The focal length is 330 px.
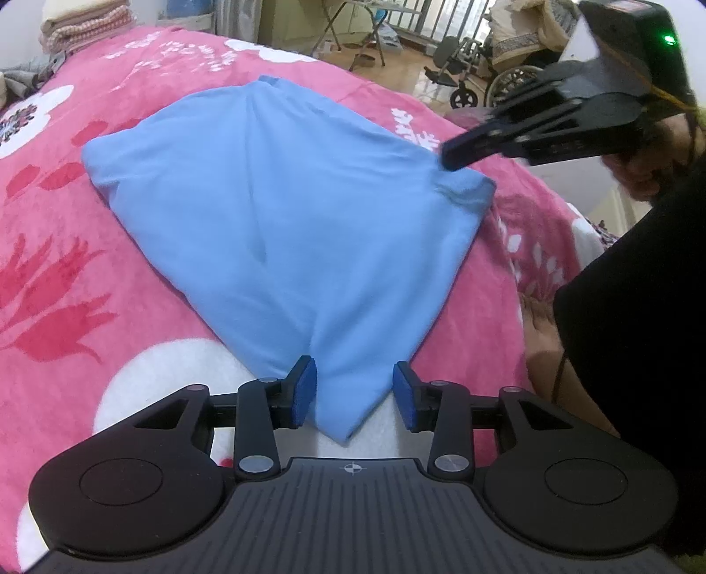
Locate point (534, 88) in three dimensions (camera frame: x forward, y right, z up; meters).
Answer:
(0.180, 0.131, 0.147)

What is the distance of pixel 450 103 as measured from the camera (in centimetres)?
154.3

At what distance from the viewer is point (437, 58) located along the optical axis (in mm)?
1462

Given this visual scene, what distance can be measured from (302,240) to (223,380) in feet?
0.28

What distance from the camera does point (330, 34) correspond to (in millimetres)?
1636

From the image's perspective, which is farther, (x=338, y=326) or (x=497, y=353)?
(x=497, y=353)

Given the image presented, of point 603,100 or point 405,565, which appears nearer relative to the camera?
point 405,565

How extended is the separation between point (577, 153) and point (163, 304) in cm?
24.2

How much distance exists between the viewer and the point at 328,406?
0.14 m

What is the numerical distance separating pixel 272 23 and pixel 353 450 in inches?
79.00

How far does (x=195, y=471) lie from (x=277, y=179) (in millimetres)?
184

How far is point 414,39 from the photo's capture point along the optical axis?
2.06 meters

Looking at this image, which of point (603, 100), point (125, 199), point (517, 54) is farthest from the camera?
point (517, 54)

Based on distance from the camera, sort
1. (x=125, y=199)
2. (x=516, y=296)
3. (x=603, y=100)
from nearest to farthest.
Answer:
1. (x=603, y=100)
2. (x=125, y=199)
3. (x=516, y=296)

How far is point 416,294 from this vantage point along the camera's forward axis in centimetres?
18.2

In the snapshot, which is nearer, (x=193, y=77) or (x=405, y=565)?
(x=405, y=565)

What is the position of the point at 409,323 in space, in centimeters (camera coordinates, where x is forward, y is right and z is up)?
(17.2, 2.9, -1.8)

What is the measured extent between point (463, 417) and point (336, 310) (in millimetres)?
95

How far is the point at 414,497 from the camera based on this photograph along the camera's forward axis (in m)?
0.05

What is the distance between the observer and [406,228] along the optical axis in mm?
203

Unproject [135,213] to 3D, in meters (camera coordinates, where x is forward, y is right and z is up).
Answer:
(0.161, -0.132, 0.045)

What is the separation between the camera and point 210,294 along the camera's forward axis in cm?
15.0

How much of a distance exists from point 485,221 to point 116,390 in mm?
270
